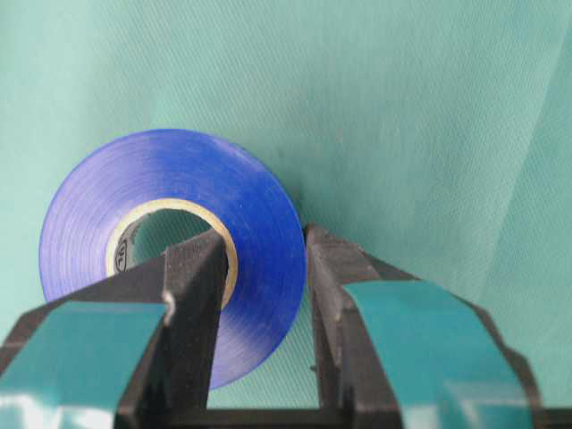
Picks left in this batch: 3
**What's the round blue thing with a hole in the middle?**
A roll of tape

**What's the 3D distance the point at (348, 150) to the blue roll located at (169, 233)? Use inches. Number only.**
2.5

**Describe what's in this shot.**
A roll of blue tape sits on a green surface next to the gripper's black and teal fingers.

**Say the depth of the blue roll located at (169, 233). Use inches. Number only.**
7.3

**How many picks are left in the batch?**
3 picks

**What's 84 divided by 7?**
84 divided by 7 is 12.

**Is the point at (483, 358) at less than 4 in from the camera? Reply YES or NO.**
YES

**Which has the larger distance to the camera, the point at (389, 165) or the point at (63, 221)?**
point at (389, 165)

